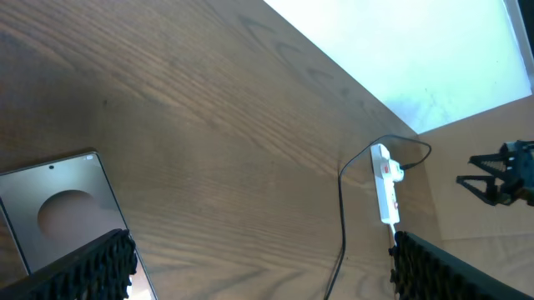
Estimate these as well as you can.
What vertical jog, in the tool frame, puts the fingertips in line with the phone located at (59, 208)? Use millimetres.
79 millimetres down

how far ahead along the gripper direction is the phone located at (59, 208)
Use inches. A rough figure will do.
5 inches

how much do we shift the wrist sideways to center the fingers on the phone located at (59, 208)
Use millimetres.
185 millimetres left

